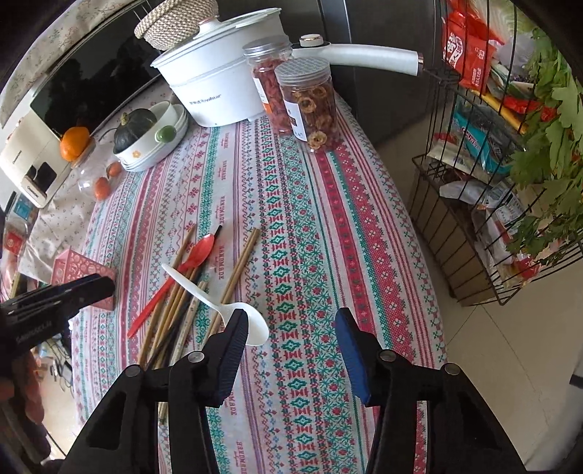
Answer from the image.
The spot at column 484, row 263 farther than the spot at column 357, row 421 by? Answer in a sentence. The depth gap between the spot at column 357, row 421 and the farther spot at column 484, row 263 is 0.108 meters.
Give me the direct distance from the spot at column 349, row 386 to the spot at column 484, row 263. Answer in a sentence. The Euclidean distance from the spot at column 349, row 386 to the spot at column 484, row 263 measures 0.282 meters.
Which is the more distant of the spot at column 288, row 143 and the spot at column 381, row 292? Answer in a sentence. Between the spot at column 288, row 143 and the spot at column 381, row 292, the more distant from the lens is the spot at column 288, row 143.
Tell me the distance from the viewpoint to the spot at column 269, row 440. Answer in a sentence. Seen from the camera, the spot at column 269, row 440 lies at a depth of 0.155 meters.
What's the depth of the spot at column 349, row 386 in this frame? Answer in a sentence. The distance from the camera to the spot at column 349, row 386 comes out to 0.161 meters.
